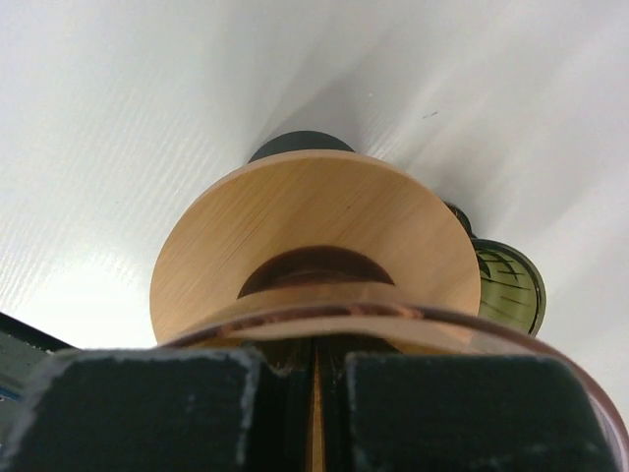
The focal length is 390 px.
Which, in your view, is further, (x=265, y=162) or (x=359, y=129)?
(x=359, y=129)

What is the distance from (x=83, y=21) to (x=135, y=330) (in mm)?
220

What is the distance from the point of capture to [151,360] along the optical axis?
3.3cm

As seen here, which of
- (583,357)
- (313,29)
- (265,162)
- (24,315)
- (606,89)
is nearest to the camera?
(265,162)

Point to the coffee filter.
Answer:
[316, 418]

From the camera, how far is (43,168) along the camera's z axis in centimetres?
25.2

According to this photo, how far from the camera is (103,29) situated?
22.1cm

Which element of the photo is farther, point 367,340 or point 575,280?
point 575,280

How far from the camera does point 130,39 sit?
0.735ft

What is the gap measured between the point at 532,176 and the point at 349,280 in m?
0.212

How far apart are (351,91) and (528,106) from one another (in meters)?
0.119

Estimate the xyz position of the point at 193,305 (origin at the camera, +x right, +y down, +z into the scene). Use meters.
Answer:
(-0.045, 0.023, 0.136)

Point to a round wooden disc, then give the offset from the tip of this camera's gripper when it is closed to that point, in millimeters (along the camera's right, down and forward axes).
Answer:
(314,221), offset (0, -23, -24)

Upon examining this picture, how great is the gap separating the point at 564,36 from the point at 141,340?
37.4 cm

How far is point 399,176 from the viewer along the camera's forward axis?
0.398 feet

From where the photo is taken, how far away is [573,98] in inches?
9.96

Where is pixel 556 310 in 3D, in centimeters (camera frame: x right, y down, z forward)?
(20.4, 6.1, 32.6)

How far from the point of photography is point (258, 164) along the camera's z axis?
0.121 m

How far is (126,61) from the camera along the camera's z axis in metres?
0.229
